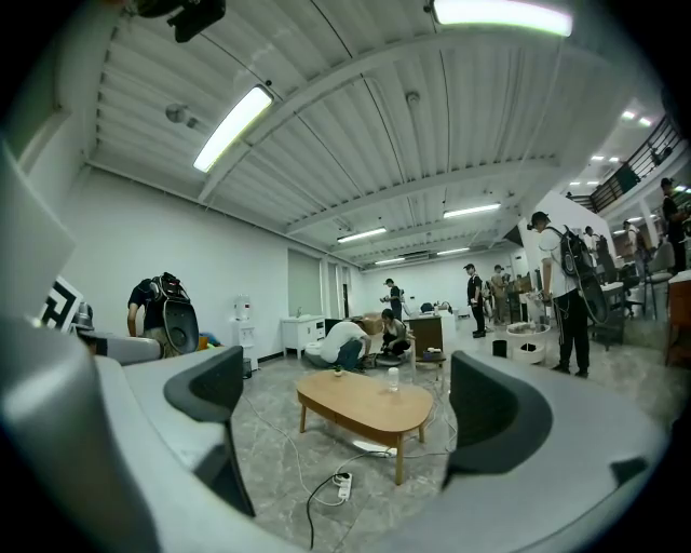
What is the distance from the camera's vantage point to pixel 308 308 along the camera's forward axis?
4.33 metres

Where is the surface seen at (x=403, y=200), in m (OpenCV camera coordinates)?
(1.146, -1.352, 2.908)

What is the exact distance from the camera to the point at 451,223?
361.6 cm

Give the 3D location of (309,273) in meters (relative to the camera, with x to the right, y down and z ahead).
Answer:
(-0.997, 0.099, 4.645)

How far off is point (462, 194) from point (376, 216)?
186.3cm

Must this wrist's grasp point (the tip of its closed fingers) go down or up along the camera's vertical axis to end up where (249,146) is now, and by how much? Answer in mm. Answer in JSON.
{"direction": "up", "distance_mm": 1354}

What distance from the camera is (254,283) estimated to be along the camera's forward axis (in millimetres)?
2937

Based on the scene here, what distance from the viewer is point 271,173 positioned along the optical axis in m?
2.02

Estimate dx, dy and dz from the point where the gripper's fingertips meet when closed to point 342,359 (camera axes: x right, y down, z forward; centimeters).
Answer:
(-0.8, 122.5, 207.0)

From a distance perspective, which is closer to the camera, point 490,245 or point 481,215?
point 481,215

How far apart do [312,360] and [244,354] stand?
1145mm

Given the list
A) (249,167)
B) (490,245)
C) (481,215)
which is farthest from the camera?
(490,245)

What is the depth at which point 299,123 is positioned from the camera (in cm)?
135.7

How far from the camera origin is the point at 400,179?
2.34 metres

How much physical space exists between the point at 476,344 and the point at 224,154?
202.19 inches

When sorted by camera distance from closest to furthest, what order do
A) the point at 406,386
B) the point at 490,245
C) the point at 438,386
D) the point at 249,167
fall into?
the point at 406,386 < the point at 438,386 < the point at 249,167 < the point at 490,245

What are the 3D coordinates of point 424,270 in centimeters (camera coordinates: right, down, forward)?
(276.8, 0.6, 524.3)

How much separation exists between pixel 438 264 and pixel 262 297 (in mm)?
5287

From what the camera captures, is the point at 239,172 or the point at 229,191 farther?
the point at 229,191

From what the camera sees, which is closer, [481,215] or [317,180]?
[317,180]

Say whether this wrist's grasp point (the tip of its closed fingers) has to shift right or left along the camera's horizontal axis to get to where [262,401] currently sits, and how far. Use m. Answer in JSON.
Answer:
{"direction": "left", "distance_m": 0.910}

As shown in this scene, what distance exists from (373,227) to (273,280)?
2723mm

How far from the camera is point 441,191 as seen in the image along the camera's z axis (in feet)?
8.47

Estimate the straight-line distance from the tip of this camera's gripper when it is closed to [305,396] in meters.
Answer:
1.22

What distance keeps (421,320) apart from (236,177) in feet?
11.31

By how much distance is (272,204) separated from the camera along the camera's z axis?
9.100ft

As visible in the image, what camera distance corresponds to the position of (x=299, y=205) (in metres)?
2.92
